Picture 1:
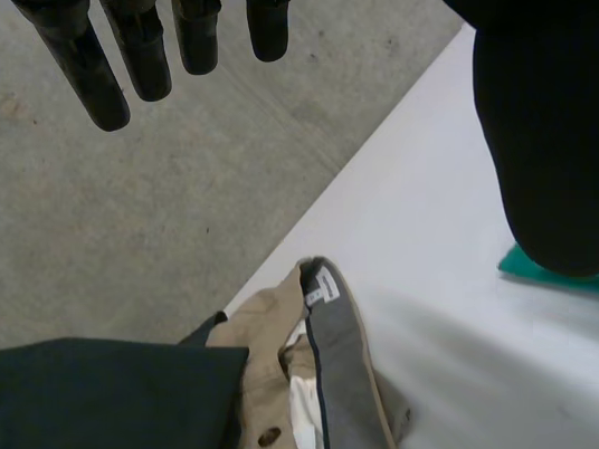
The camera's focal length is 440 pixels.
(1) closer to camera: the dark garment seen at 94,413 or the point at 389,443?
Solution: The point at 389,443
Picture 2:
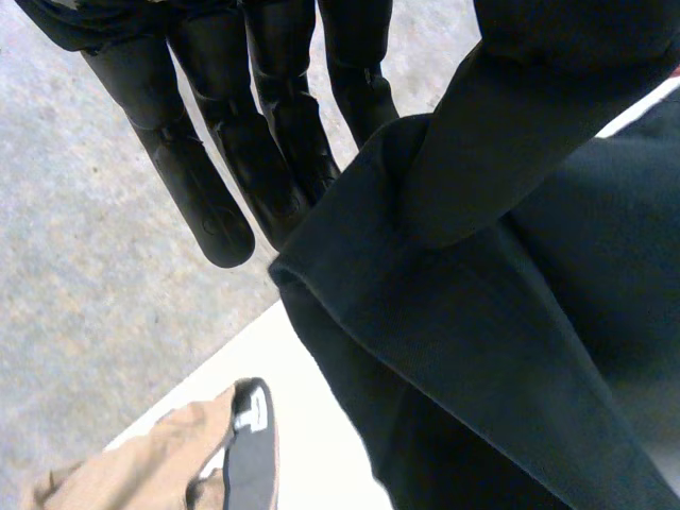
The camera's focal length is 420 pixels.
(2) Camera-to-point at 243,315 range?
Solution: 67.8 centimeters
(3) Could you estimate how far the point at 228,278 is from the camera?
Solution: 66.3 centimeters
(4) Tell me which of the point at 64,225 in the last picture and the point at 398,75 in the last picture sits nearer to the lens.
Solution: The point at 64,225 in the last picture
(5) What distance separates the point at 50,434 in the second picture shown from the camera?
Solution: 57.5 centimeters
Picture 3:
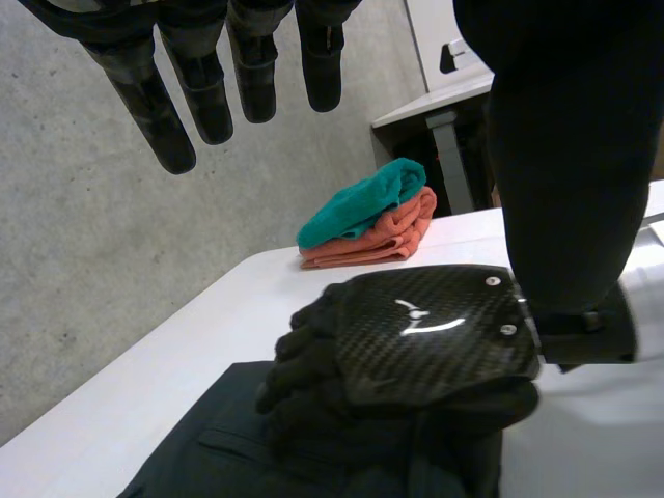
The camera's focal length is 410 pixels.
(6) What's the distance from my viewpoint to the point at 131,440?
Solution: 42.8 centimeters
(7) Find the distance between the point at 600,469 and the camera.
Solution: 24.3 centimeters
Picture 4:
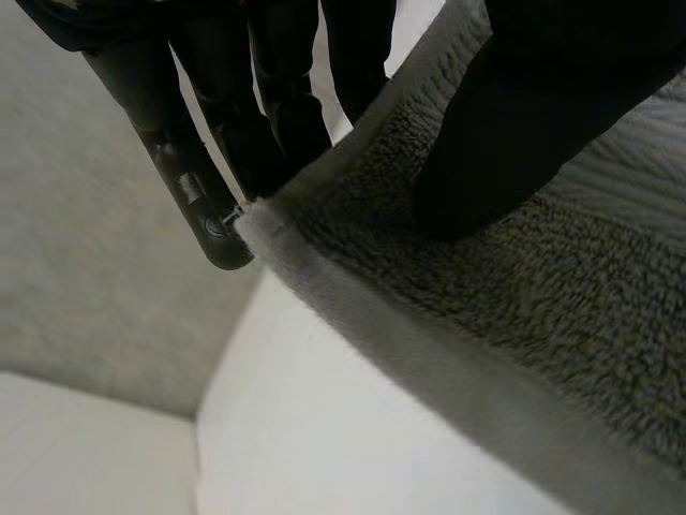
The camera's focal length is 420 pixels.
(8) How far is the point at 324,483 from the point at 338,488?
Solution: 1.9 centimeters
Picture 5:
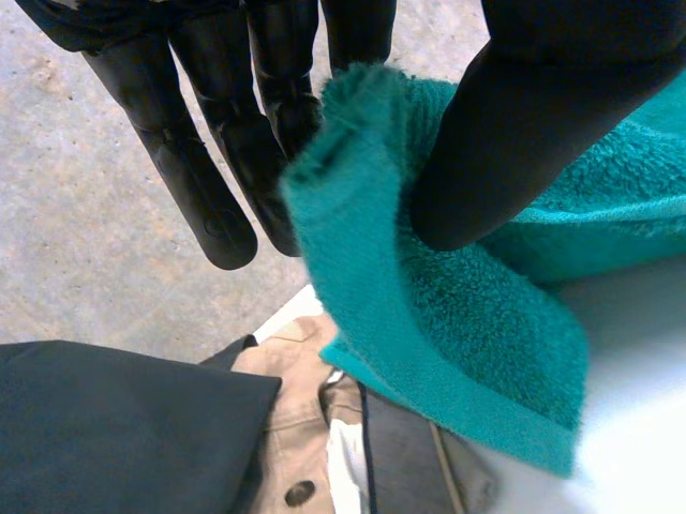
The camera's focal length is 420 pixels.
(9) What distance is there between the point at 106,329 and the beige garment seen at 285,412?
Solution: 37.5 centimeters
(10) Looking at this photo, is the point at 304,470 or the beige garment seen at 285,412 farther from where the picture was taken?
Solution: The beige garment seen at 285,412
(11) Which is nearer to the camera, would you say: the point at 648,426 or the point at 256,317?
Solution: The point at 648,426
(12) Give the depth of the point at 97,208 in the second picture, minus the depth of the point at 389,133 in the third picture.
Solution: -132.2 centimeters
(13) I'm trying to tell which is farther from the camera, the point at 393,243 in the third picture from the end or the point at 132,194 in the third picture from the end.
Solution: The point at 132,194 in the third picture from the end
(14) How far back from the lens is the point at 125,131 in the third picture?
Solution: 73.4 centimeters
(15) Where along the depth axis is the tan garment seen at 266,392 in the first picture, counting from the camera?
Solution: 35.4 centimeters
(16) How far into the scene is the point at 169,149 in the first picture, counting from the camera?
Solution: 63.5 centimeters
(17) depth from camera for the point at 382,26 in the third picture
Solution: 204.6 centimeters
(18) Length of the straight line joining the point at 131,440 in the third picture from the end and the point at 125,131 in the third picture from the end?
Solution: 54.5 centimeters
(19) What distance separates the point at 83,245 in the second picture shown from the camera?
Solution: 57.2 centimeters
